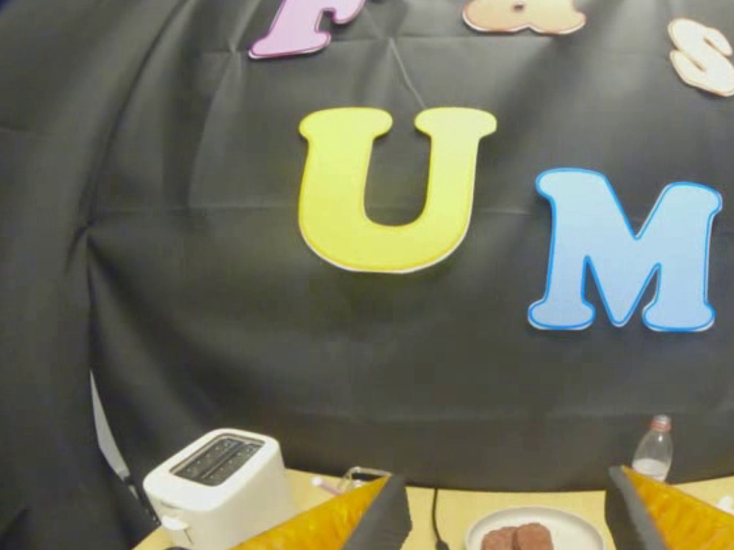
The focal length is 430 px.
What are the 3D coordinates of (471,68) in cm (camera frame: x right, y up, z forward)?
(17.2, 46.2, 71.3)

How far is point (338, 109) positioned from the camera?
0.769 metres

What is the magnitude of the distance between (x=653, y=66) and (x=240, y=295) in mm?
990

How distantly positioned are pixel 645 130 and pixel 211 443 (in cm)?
101.0

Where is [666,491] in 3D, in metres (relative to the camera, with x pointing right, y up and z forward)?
(0.092, -0.083, 0.093)

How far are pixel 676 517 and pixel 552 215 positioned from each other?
0.664m

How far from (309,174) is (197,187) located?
0.906 feet

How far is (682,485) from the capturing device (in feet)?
1.818

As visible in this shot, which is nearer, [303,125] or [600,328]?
[600,328]

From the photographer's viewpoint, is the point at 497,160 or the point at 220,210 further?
the point at 220,210

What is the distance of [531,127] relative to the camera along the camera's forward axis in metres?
0.681

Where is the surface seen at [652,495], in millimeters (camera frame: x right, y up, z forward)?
(87, -84, 95)

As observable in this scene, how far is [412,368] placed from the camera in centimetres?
73.6

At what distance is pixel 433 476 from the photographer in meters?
0.737

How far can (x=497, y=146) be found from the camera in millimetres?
697

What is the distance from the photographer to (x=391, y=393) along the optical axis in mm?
749

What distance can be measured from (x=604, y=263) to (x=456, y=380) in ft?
1.173

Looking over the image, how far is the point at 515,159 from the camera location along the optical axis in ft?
2.257

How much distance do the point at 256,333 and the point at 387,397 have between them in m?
0.294

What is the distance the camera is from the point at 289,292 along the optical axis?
2.592 ft
